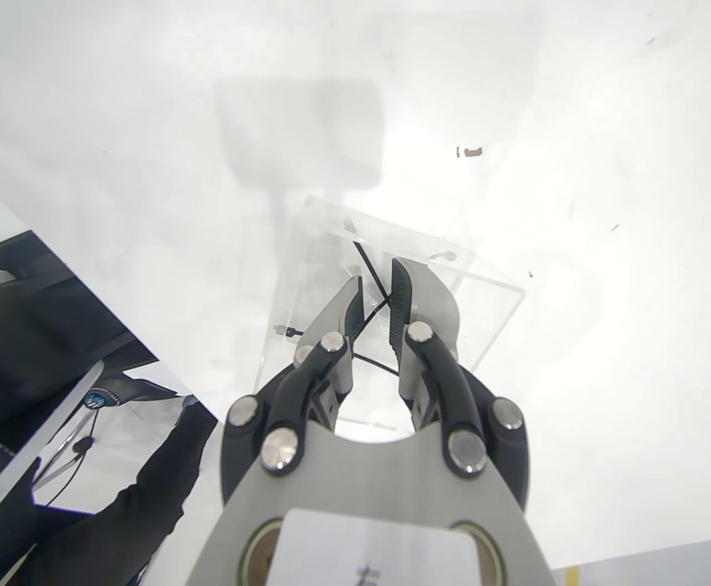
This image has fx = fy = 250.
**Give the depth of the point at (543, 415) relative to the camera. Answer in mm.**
193 mm, roughly.

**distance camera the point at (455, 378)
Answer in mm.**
Estimated at 71 mm.

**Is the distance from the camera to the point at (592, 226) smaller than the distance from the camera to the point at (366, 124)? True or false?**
false

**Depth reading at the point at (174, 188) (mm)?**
The point at (174, 188) sits about 117 mm away.

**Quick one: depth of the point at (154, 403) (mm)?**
I'd estimate 1062 mm.

